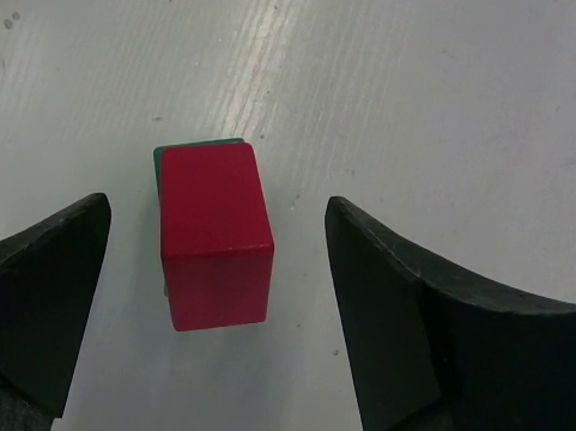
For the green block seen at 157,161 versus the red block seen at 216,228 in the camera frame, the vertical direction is up.
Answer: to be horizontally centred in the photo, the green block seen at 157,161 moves right.
